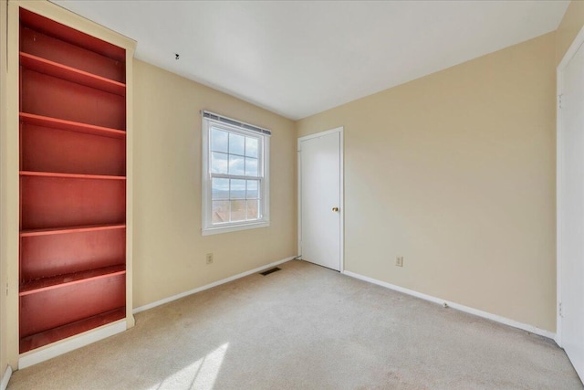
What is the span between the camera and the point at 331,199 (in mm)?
3318

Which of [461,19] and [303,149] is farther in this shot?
[303,149]

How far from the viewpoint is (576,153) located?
1.43 m

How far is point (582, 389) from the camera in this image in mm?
1298

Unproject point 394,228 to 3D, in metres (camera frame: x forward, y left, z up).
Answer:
(2.64, -1.24, -0.41)

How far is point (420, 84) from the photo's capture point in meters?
2.43

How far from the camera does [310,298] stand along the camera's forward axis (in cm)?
244

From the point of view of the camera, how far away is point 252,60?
2141mm

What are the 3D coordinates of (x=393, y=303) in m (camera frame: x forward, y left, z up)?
(2.32, -1.08, -1.16)

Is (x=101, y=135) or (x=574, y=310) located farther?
(x=101, y=135)

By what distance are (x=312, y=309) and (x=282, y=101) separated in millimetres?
2648

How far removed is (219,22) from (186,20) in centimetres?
25

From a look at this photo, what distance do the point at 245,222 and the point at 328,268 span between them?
1.45m

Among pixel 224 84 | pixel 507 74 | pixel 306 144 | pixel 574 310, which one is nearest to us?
pixel 574 310

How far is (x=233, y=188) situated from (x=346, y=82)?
1.94 m

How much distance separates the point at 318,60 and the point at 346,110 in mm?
1126

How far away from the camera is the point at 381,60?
2.13 metres

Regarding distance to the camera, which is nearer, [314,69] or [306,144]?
[314,69]

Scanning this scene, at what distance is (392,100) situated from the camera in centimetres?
266

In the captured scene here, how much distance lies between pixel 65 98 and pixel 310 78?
7.35 feet

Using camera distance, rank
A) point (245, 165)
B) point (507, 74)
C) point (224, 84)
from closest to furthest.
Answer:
point (507, 74), point (224, 84), point (245, 165)

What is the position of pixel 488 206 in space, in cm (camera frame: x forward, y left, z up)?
(202, -182, -11)

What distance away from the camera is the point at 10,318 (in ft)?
4.63
